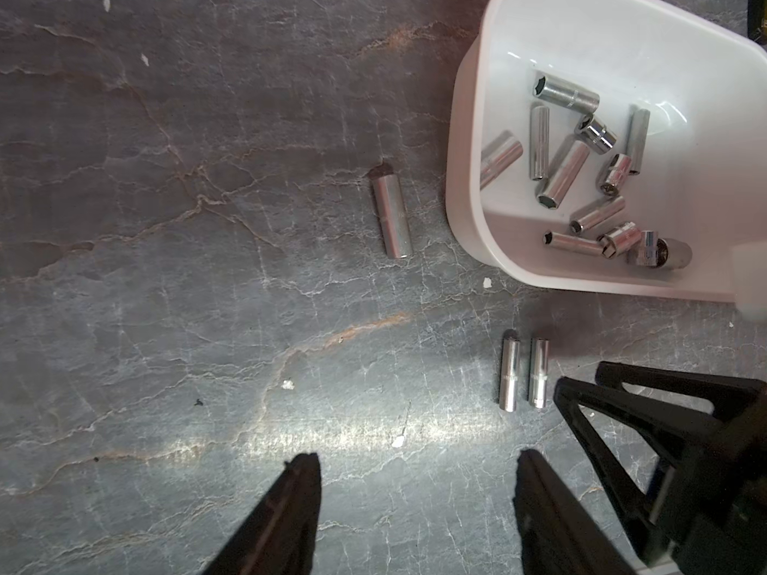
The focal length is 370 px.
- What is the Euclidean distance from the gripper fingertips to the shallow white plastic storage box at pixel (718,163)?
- around 33.9 centimetres
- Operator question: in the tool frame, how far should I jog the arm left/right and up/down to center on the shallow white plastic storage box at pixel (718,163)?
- right 24.4 centimetres; up 2.1 centimetres
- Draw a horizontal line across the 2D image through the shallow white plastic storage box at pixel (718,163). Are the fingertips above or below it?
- below
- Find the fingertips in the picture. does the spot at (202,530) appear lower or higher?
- lower
